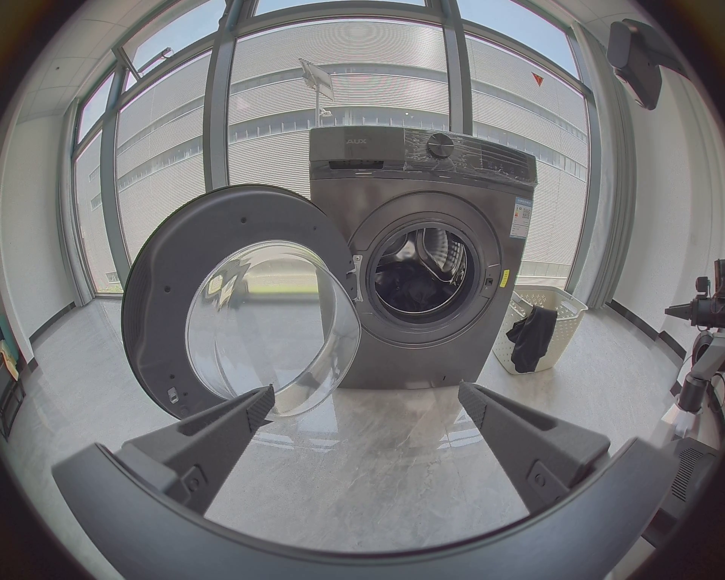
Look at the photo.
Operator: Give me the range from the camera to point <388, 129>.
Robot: From the viewpoint of this photo, point <388, 129> is 35.5 centimeters away.
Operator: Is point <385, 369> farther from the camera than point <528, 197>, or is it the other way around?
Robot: For point <385, 369> versus point <528, 197>, the deeper object is point <385, 369>.
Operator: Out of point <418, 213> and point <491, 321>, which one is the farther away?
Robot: Comparing point <491, 321> and point <418, 213>, the more distant object is point <491, 321>.
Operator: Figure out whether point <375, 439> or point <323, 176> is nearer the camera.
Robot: In this photo, of point <323, 176> and point <375, 439>, the one closer to the camera is point <323, 176>.
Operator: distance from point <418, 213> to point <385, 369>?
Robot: A string stretched from point <418, 213> to point <385, 369> would measure 51.2 centimeters.
